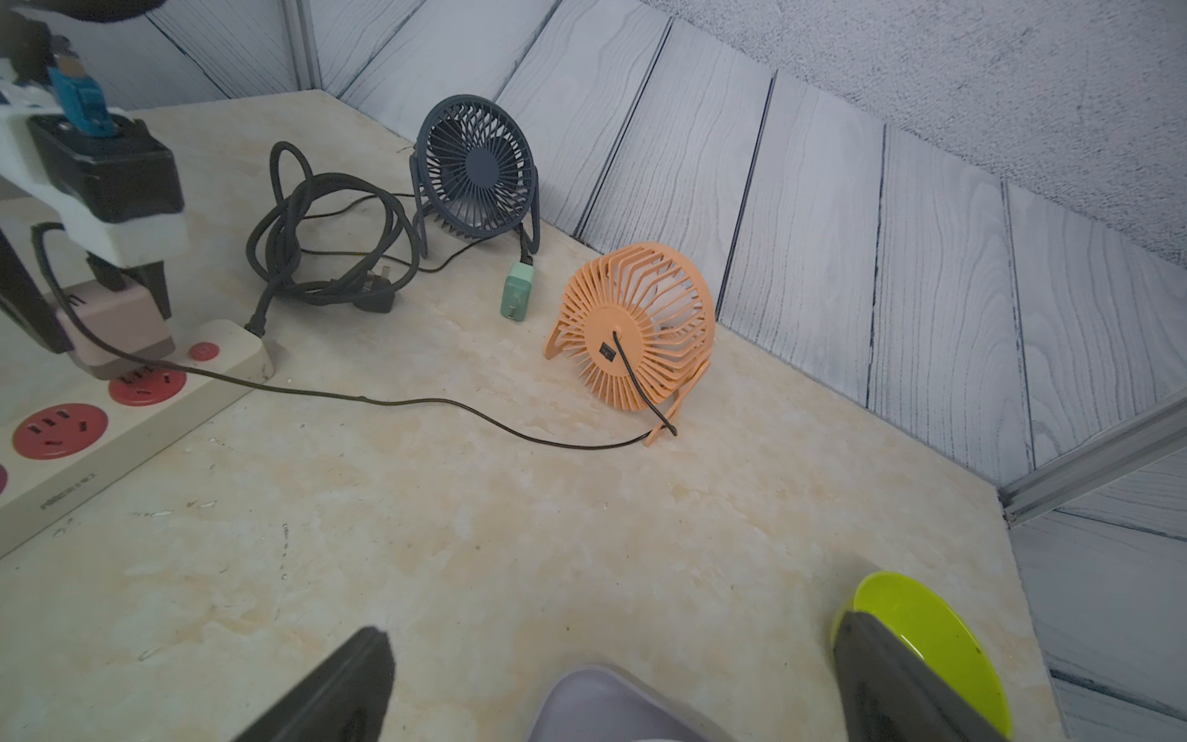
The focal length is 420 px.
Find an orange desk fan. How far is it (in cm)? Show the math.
Pixel: (637, 305)
Opposite edges: (594, 391), (684, 256)
Span in the image = sqrt((684 - 594)**2 + (391 - 256)**2) = 162 px
True span ~ 13.8 cm
Depth = focal length * true span / span in the image = 420 * 13.8 / 162 = 35.8 cm
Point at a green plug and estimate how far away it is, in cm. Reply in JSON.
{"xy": [517, 289], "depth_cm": 41.7}
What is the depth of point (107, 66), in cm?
46.7
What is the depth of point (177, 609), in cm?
22.6
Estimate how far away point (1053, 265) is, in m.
0.404
